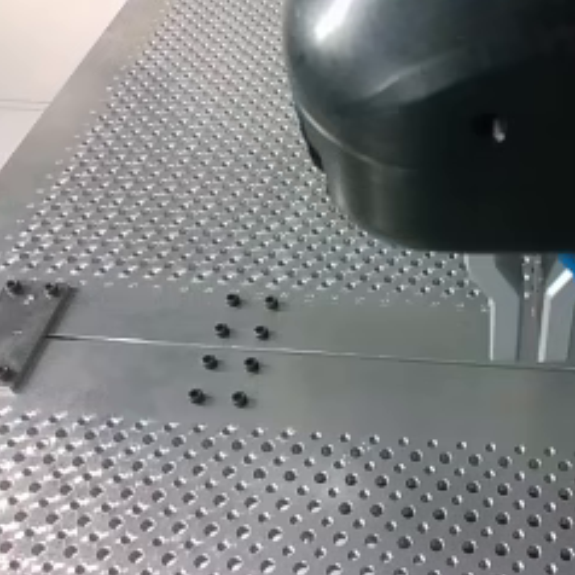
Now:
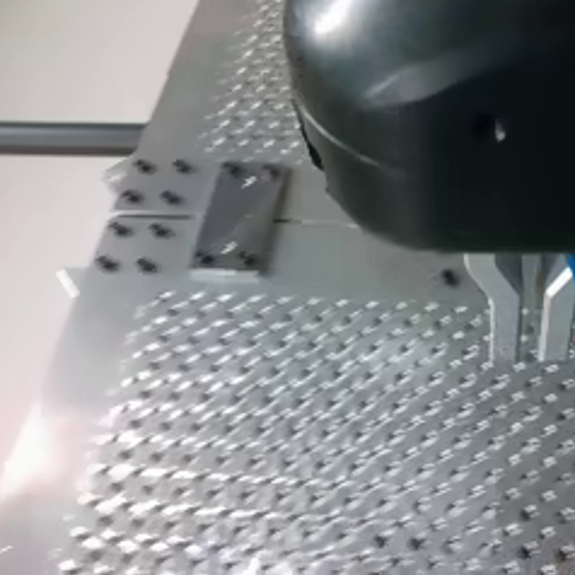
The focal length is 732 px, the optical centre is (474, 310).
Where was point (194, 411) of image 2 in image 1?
out of view
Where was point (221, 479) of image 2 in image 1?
out of view
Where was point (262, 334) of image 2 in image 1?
[3, 446]
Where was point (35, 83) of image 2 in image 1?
out of view
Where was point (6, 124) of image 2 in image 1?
out of view
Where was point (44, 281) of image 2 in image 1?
out of view
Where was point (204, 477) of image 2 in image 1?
out of view
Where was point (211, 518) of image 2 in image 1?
out of view
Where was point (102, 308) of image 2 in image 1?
out of view
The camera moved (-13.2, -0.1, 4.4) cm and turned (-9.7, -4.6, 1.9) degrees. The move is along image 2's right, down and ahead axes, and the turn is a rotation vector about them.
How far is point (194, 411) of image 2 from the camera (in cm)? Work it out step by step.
Same point in image 1: out of view, so can't triangulate
Depth by eye ≈ 45.3 cm
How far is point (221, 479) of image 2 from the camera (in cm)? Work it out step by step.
Same point in image 1: out of view, so can't triangulate
Depth by eye ≈ 43.0 cm
